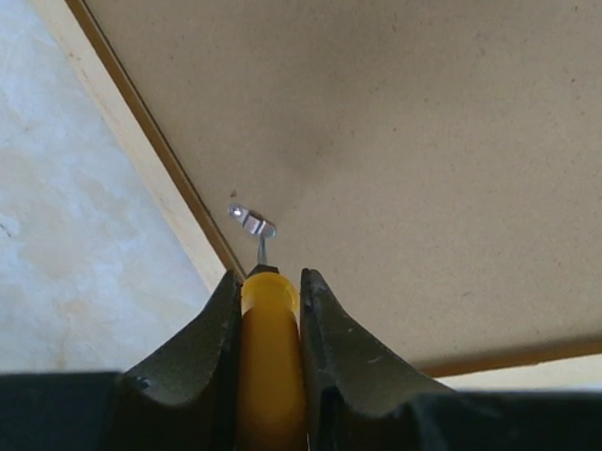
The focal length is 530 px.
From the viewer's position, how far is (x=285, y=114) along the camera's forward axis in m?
0.20

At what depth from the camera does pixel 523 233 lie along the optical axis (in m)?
0.20

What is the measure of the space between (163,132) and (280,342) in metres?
0.14

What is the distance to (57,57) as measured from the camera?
22.2cm

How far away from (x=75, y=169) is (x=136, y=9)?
0.09m

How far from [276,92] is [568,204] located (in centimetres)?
11.3

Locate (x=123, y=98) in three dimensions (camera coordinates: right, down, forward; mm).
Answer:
(-70, -50, 203)

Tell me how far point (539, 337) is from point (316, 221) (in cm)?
10.5

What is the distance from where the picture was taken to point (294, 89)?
0.637 ft

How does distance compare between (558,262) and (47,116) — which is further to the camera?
(47,116)

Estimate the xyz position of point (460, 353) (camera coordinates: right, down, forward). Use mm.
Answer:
(71, 57, 237)

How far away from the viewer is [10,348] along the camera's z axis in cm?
34.0

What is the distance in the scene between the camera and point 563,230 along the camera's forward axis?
7.74 inches

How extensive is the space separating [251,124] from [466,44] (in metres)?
0.08

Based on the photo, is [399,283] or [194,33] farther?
[399,283]

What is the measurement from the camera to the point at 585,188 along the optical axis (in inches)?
7.35

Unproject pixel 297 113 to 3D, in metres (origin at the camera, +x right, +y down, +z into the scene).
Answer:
(-0.001, -0.043, 0.199)

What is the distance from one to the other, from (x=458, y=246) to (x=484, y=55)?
75mm

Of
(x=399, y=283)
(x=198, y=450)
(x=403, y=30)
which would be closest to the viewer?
(x=198, y=450)

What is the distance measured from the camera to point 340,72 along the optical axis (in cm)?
18.7

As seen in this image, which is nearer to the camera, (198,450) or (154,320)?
(198,450)

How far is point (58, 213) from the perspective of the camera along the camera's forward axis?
26.9 cm

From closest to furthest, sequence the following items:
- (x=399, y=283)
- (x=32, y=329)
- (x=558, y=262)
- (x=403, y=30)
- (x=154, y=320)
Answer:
1. (x=403, y=30)
2. (x=558, y=262)
3. (x=399, y=283)
4. (x=154, y=320)
5. (x=32, y=329)
